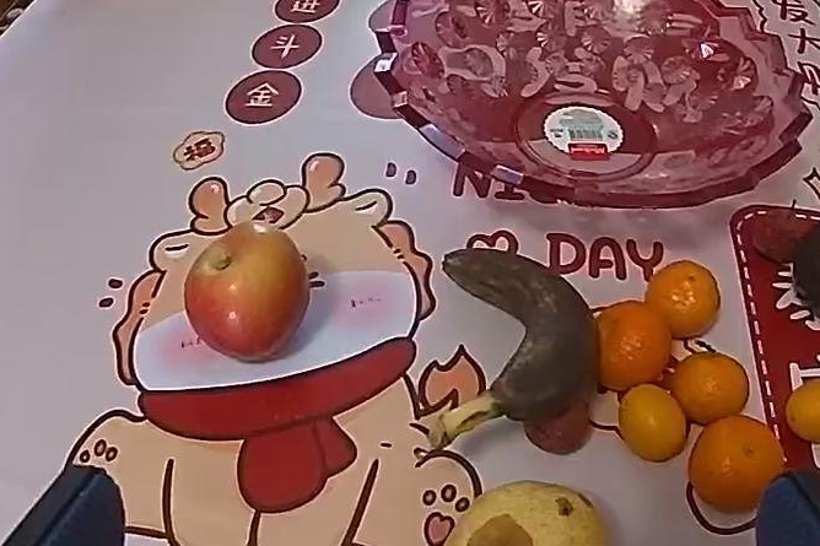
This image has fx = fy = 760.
Report the depth value at the red apple. Round it.
=> The red apple appears at a camera distance of 36 cm.
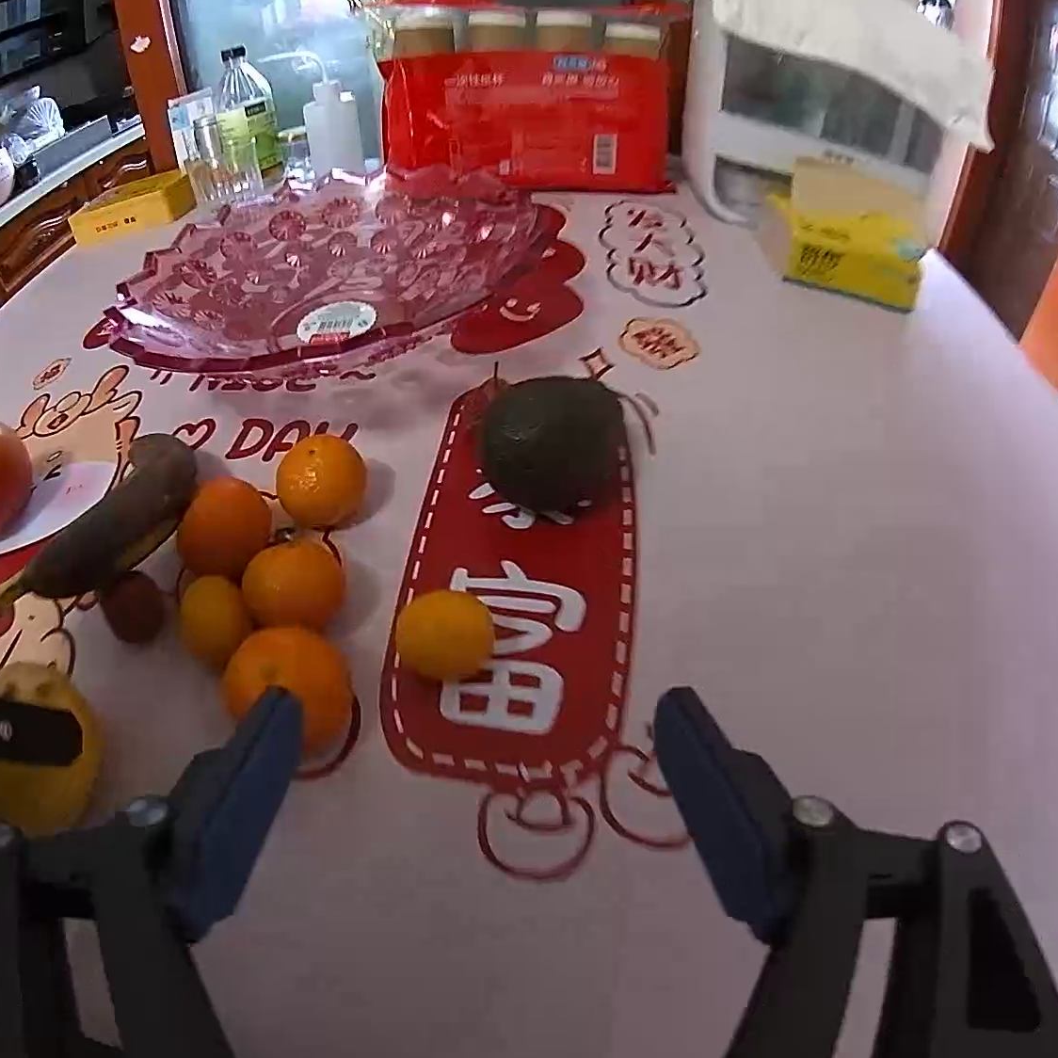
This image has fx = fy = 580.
Report the depth value at the yellow carton at [850, 234]. Round it.
=> The yellow carton at [850, 234] appears at a camera distance of 35 cm.
